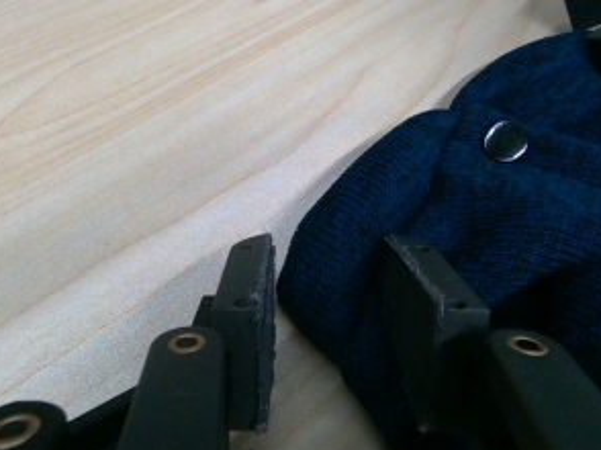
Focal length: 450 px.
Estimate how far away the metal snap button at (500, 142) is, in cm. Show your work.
True size ≈ 1.1 cm
Opposite edges: (483, 142), (526, 142)
Size in the image = 526 − 483 = 43 px
Distance = focal length × true size ÷ size in the image = 450 × 1.1 ÷ 43 = 11.5 cm
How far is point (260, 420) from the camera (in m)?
0.07
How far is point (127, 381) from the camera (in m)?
0.10
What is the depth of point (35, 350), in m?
0.10
